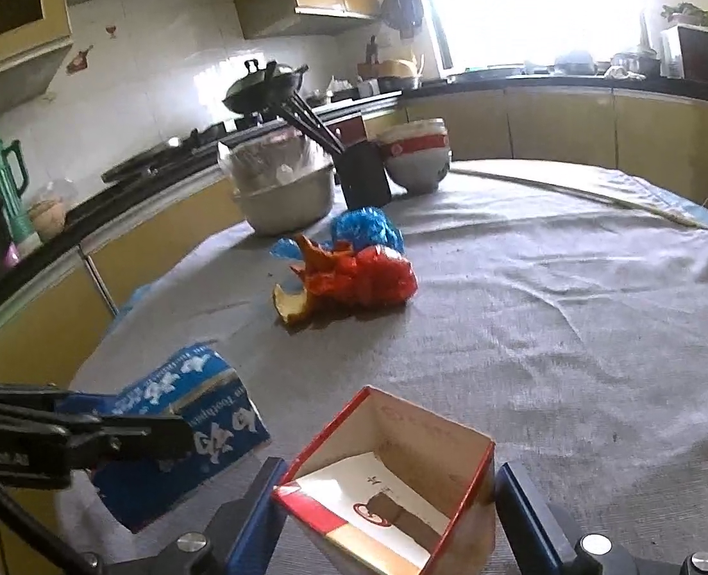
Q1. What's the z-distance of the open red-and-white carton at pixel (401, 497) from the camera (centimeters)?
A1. Estimated at 10.0 centimeters.

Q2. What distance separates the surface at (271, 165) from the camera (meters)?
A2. Its depth is about 0.572 meters.

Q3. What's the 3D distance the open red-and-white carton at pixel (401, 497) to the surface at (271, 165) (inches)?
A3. 21.7 inches or so.

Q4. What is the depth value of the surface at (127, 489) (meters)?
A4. It's roughly 0.143 meters from the lens.

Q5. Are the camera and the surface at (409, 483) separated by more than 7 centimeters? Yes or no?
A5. Yes.

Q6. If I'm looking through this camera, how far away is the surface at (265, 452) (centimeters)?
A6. Its depth is about 22.8 centimeters.

